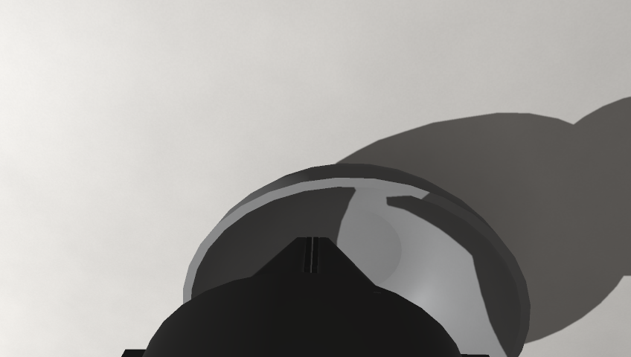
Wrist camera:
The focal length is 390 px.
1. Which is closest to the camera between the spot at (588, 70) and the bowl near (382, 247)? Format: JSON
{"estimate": "spot at (588, 70)"}
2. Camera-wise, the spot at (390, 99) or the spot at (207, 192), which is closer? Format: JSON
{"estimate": "spot at (390, 99)"}
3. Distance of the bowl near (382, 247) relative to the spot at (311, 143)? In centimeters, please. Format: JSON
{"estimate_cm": 5.8}
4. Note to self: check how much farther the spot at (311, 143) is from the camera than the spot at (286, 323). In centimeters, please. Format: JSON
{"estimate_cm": 10.1}
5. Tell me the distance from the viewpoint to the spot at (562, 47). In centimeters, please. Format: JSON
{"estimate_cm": 13.9}
